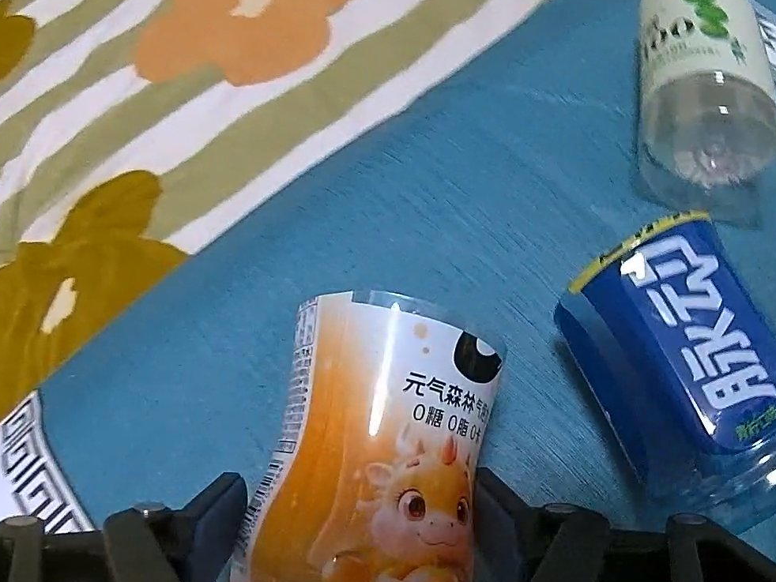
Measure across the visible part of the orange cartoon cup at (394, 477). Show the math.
Physical span ~ 4.7 cm
Endpoints: (271, 460), (473, 489)
Apparent span = sqrt((473 - 271)**2 + (489 - 460)**2) = 204 px
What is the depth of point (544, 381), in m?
0.199
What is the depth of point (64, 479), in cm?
21.1
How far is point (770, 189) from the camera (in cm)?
21.2
